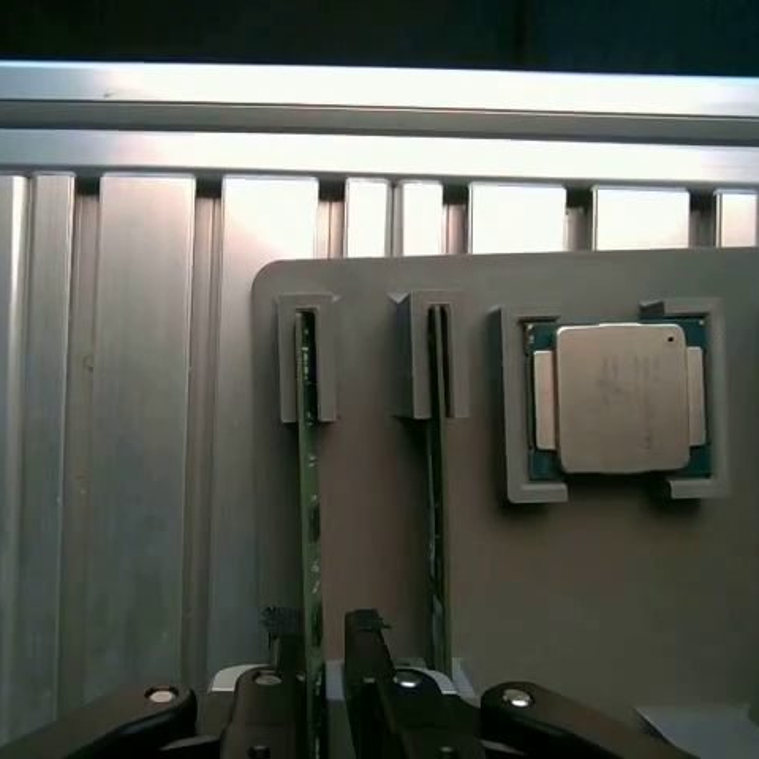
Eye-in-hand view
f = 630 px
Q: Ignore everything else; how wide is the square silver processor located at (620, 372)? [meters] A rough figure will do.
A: 0.04 m.
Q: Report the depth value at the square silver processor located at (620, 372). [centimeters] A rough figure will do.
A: 18 cm.
